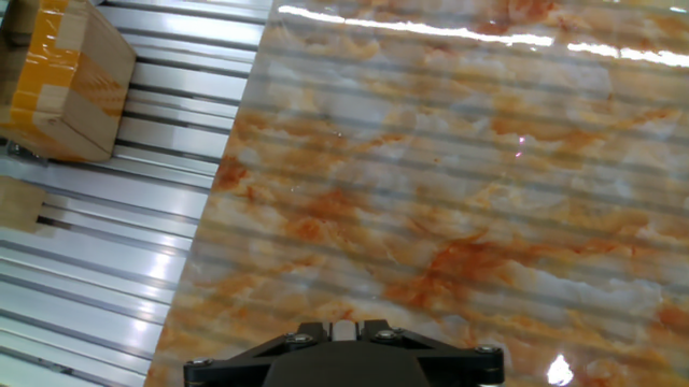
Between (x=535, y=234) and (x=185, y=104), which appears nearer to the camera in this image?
(x=535, y=234)

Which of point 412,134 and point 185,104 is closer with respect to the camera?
point 412,134

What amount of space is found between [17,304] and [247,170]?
32.7 cm

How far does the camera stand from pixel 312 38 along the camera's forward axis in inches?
25.09

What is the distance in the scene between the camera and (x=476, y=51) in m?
0.60

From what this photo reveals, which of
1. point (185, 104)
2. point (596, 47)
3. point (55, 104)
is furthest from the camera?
point (185, 104)

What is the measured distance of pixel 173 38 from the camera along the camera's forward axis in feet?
2.20

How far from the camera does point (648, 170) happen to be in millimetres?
529

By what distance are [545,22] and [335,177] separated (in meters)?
0.32

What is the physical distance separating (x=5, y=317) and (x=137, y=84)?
1.103 feet

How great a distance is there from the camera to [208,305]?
56.1 cm

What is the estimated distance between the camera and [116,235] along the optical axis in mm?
603

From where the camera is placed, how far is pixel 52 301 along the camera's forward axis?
591mm

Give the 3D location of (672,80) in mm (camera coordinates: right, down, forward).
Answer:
(367, -137, 551)

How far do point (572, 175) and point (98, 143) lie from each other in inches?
21.91

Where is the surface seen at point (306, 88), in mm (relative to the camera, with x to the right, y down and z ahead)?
(-54, -143, 619)

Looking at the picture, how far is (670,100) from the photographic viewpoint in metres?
0.55

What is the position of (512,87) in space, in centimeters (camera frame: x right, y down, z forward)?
(19.4, -13.4, 57.7)

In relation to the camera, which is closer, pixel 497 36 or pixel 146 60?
pixel 497 36

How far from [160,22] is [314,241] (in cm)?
38.9

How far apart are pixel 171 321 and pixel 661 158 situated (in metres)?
0.58

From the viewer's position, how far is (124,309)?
1.888ft

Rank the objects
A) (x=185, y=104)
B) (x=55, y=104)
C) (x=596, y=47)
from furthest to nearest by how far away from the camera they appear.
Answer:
(x=185, y=104), (x=596, y=47), (x=55, y=104)
